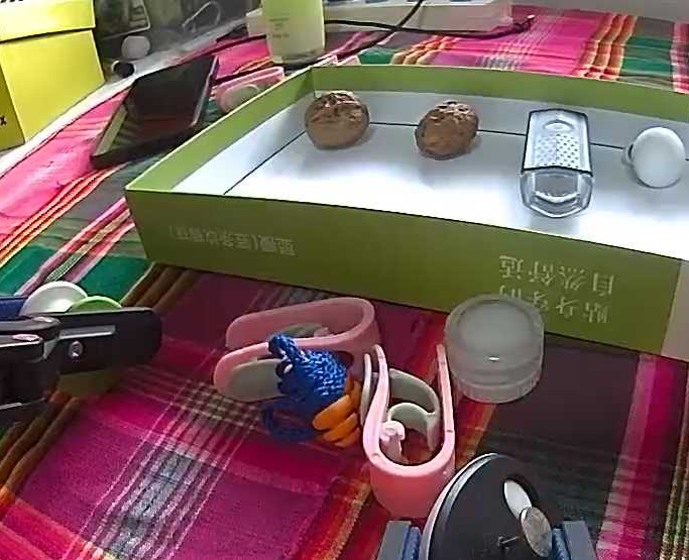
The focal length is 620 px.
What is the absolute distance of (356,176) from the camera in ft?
0.939

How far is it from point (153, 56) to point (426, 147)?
0.489m

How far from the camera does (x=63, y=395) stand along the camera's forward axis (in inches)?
8.06

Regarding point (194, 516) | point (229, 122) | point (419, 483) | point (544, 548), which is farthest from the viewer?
point (229, 122)

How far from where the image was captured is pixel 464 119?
10.78 inches

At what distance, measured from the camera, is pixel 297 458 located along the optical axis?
16.1cm

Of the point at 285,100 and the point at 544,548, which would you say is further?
the point at 285,100

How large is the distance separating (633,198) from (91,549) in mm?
235

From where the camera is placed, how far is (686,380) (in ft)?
0.512

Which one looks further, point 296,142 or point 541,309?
point 296,142

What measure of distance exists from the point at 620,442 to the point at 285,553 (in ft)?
0.296

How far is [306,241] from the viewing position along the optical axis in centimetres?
20.5

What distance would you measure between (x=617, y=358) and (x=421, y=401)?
0.063 meters

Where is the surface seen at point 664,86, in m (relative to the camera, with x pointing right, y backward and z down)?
(0.196, -0.349, -0.133)

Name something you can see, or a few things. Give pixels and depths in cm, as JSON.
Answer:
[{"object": "green tray", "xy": [404, 260], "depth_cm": 19.0}]

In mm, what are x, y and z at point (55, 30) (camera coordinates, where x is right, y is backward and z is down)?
(-280, -510, -240)

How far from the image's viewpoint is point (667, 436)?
14.3cm

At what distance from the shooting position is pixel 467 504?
0.357ft
